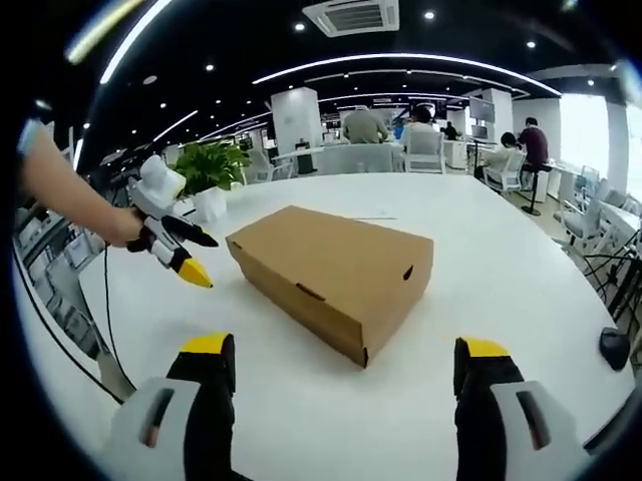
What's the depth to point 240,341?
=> I'd say 10.0 in.
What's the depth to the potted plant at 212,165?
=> I'd say 25.7 in.
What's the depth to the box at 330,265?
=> I'd say 9.1 in.
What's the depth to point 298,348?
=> I'd say 9.5 in.
